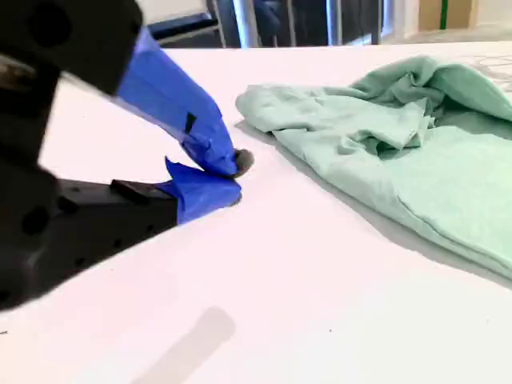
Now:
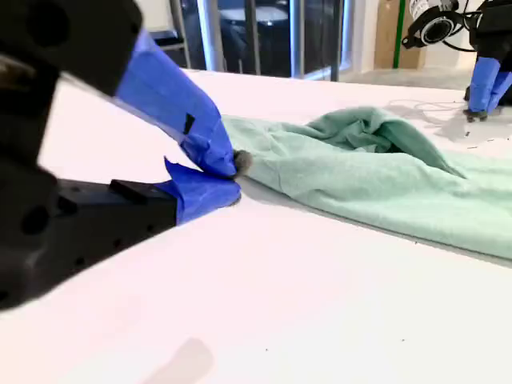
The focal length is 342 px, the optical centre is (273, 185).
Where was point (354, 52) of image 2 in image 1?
[397, 16]
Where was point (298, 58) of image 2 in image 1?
[336, 29]
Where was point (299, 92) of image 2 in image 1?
[340, 59]
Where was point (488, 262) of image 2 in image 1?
out of view
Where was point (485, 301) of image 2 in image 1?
out of view
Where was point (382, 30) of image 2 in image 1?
out of view
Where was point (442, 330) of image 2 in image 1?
out of view
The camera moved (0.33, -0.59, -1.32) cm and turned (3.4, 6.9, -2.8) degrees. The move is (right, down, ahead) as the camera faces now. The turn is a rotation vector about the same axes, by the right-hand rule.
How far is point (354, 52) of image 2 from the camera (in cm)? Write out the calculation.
In image 1: (397, 16)
Lens distortion: too large to triangulate
Estimated depth ≈ 278.1 cm
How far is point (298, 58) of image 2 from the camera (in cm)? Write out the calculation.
In image 1: (336, 29)
Lens distortion: too large to triangulate
Estimated depth ≈ 248.1 cm
